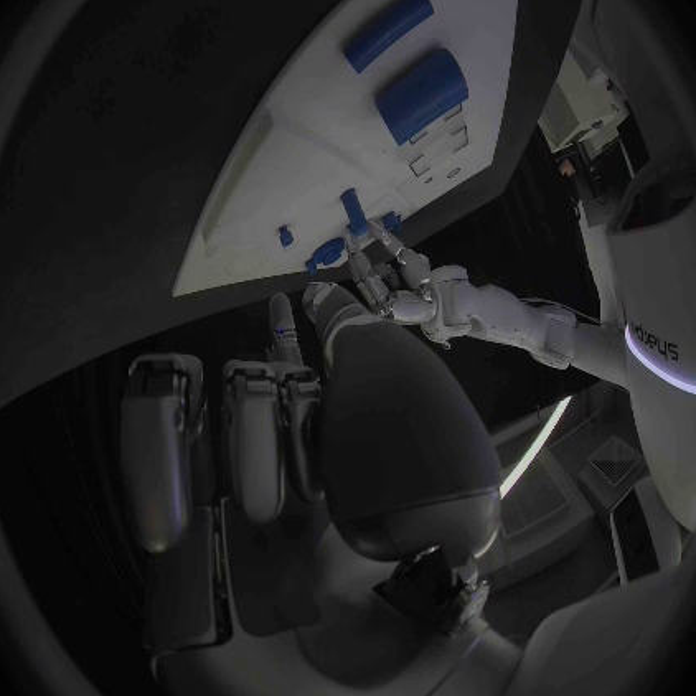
Prompt: For this image, determine the depth of point 300,266. I need it in inches.
Response: 15.2 inches

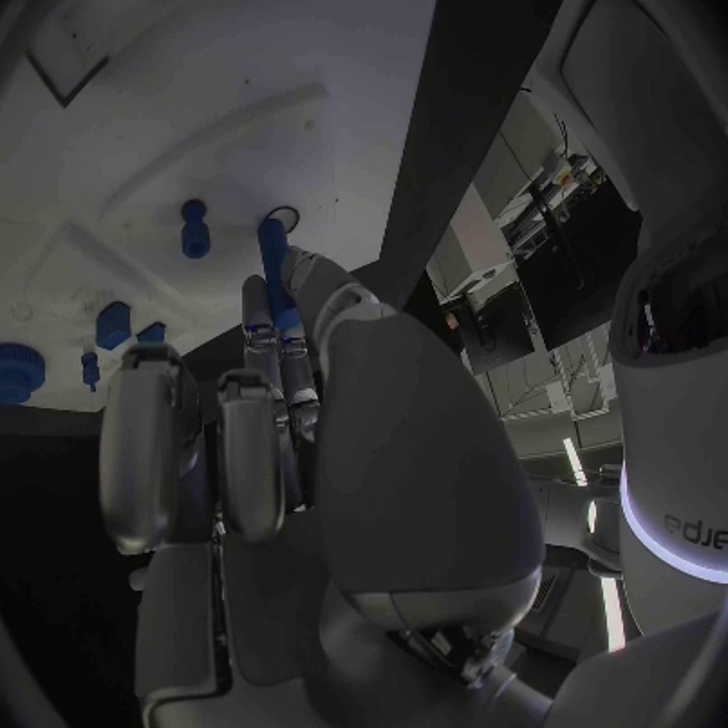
Prompt: For this image, determine the depth of point 528,199. I need it in inches.
Response: 33.8 inches

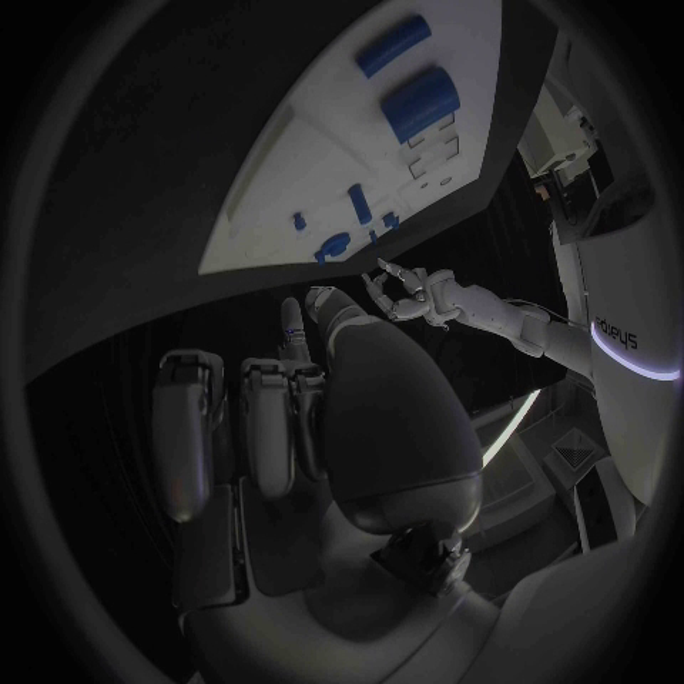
Prompt: For this image, determine the depth of point 225,154. I need it in inches.
Response: 4.2 inches

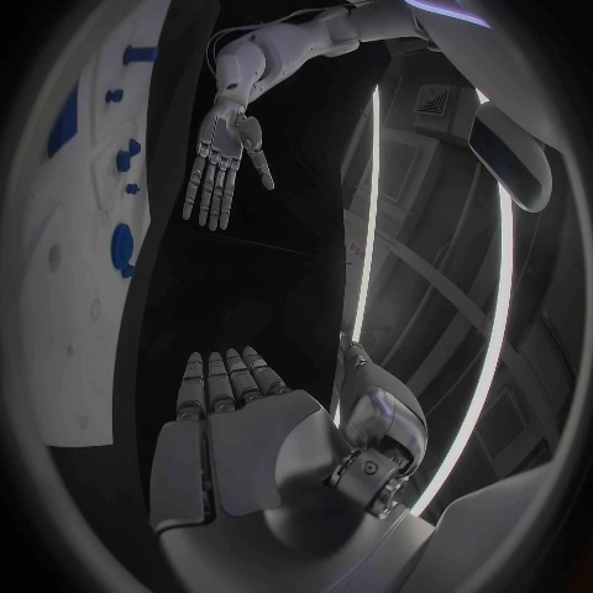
Prompt: For this image, determine the depth of point 161,150. I need it in inches.
Response: 10.8 inches

